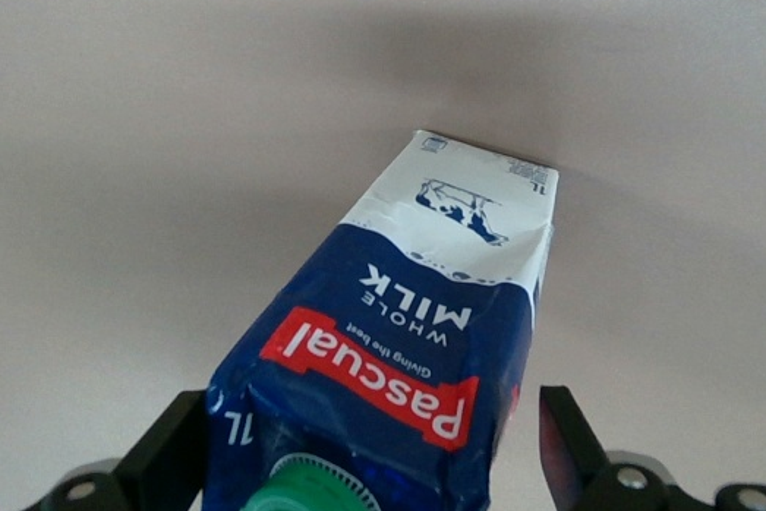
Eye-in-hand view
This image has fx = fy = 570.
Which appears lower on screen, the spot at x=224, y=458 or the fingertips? the spot at x=224, y=458
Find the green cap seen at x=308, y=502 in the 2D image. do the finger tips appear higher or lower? higher
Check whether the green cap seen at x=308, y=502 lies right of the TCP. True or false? false
